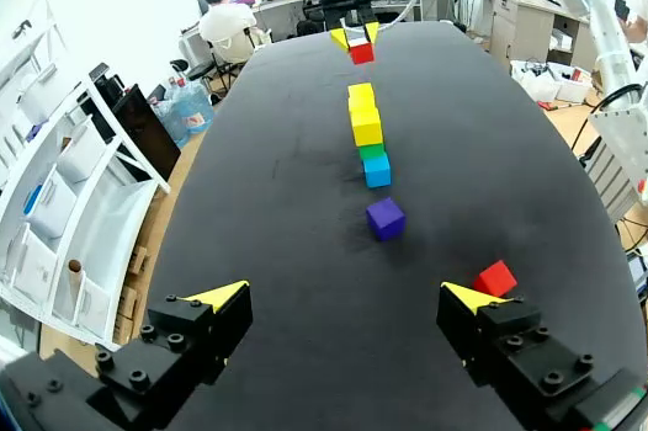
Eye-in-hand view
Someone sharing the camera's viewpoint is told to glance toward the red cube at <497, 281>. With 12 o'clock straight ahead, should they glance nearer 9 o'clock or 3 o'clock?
3 o'clock

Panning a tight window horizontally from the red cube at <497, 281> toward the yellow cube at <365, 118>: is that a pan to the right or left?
Left

